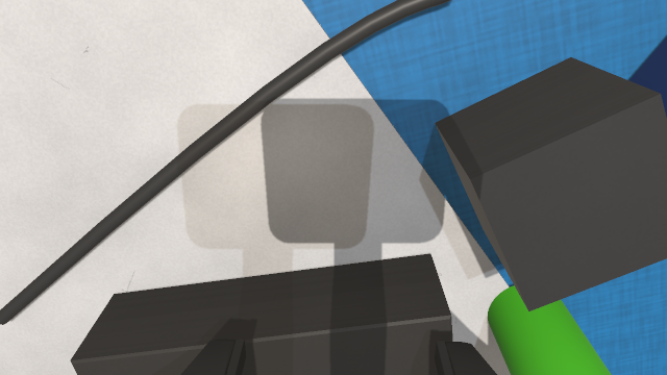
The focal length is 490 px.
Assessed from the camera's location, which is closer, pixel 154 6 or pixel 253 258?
pixel 154 6

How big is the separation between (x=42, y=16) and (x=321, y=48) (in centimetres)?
7.0

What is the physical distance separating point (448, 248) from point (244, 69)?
80mm

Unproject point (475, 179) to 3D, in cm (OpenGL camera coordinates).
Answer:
(2.9, 0.2, -10.0)

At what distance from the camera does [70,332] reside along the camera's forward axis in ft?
0.537

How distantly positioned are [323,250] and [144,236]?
55 millimetres

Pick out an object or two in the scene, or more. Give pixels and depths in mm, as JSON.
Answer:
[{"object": "block", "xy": [280, 323], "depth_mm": 131}, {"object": "cylinder", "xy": [541, 339], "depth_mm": 134}]

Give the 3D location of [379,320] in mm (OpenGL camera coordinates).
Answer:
(12, -34, -126)

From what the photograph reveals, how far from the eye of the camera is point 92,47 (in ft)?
0.407

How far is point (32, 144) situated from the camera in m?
0.135

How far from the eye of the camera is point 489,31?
0.124 m

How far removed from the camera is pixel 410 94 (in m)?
0.131

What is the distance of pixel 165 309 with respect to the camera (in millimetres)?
144

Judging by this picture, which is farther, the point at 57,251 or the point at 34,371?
the point at 34,371

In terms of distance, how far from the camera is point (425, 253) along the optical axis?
0.151m

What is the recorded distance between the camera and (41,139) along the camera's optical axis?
135 mm

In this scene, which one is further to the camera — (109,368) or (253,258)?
(253,258)

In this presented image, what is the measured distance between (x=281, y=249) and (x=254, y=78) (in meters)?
0.053
